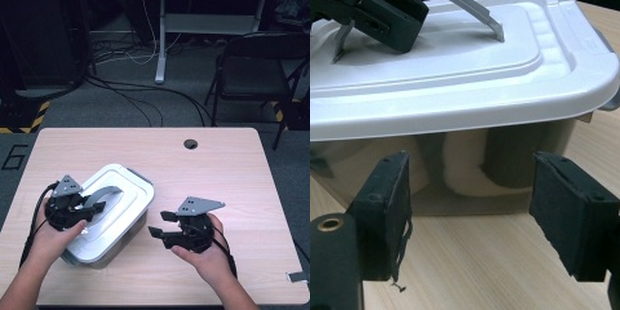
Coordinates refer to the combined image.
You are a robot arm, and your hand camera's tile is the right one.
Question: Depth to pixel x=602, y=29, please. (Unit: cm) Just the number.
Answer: 45.7

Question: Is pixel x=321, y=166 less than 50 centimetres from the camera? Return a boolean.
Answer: True

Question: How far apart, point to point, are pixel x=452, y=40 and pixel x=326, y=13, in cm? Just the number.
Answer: 8.3

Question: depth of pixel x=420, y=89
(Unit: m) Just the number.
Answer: 0.171

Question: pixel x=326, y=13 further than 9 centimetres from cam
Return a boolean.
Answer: True

